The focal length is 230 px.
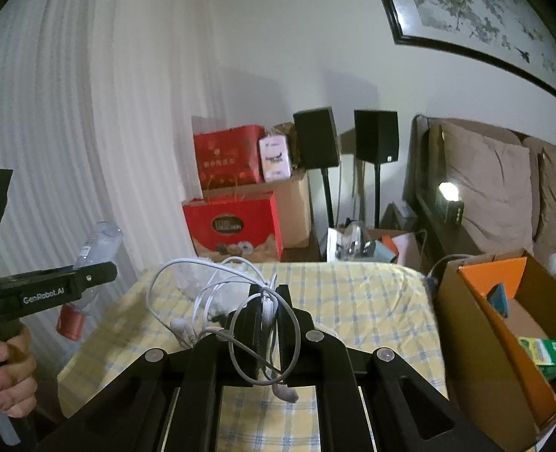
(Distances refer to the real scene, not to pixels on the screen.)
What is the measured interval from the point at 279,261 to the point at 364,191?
1.990 feet

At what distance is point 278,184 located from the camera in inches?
30.55

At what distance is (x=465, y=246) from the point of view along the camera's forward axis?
1.498 ft

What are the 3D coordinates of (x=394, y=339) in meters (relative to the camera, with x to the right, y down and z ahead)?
(0.164, 0.155, 0.263)

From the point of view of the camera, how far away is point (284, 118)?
1.05 metres

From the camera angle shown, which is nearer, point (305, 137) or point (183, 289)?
point (183, 289)

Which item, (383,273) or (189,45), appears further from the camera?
(189,45)

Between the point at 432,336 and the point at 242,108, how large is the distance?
118.6 cm

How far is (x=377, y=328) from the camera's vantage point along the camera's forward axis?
29.0cm

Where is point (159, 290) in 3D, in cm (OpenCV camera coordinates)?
(-25.2, 13.8, 43.3)

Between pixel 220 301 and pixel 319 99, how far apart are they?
1010mm

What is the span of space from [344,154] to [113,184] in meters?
0.98

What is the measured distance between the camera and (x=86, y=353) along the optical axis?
260 millimetres

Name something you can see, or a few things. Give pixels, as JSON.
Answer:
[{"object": "open cardboard box", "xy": [497, 319]}]

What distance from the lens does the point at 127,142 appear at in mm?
474

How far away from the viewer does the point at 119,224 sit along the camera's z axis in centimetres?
47.2

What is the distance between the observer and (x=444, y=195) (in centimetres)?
56.1

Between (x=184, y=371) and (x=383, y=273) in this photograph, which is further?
(x=383, y=273)
